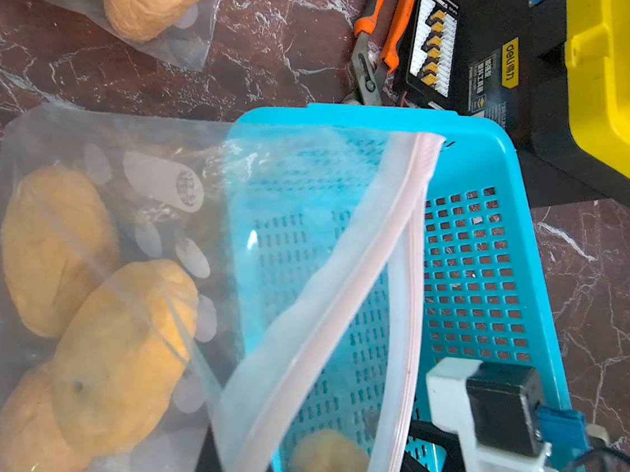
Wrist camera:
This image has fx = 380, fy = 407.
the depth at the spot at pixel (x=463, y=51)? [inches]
I'd say 19.0 in.
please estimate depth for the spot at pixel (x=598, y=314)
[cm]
That's 60.9 cm.
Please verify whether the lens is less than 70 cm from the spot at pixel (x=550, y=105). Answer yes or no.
yes
